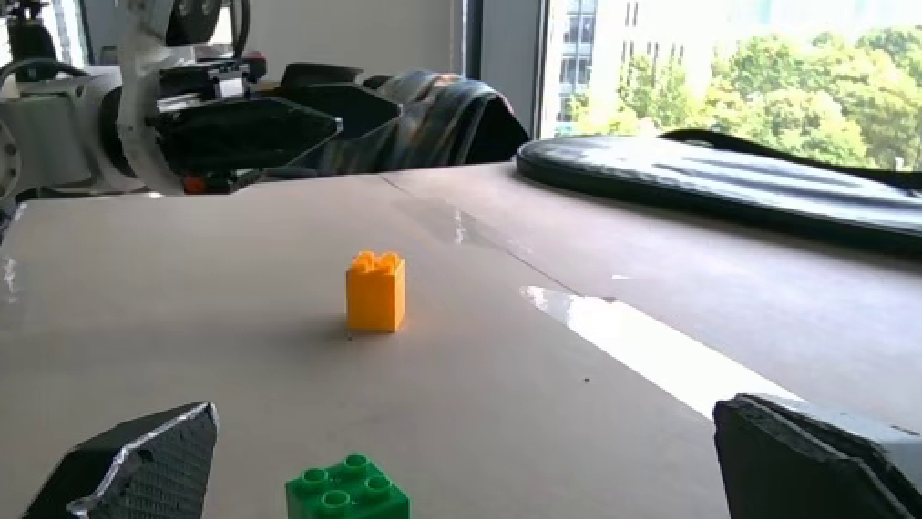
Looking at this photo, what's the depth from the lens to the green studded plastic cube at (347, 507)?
about 22.1 cm

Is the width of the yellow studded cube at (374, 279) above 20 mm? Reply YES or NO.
YES

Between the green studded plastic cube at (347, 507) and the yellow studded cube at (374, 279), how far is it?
about 21.2 cm

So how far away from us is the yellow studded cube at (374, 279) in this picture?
about 41.5 cm

